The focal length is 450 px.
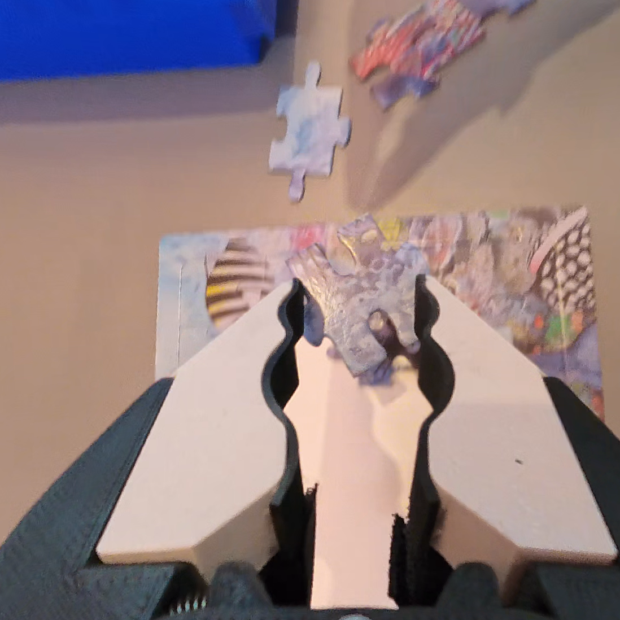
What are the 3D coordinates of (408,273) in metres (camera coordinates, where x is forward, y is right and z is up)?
(0.144, 0.033, 0.011)

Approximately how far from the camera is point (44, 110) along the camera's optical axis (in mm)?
294

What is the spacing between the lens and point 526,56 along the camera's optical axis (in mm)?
221

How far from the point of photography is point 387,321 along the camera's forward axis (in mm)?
140

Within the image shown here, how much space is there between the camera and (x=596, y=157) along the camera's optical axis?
203 mm

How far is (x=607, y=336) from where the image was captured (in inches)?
7.45

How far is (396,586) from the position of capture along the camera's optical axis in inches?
7.67

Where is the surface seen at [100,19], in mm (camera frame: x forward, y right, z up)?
(232, -94, 134)

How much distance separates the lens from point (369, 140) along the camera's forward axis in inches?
9.28

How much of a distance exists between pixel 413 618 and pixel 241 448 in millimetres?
39

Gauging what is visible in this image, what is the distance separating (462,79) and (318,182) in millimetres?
89

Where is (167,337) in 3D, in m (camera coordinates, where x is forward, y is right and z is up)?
(0.248, -0.071, -0.016)

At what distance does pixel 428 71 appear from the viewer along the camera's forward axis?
0.232m

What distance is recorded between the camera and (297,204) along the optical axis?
0.241m
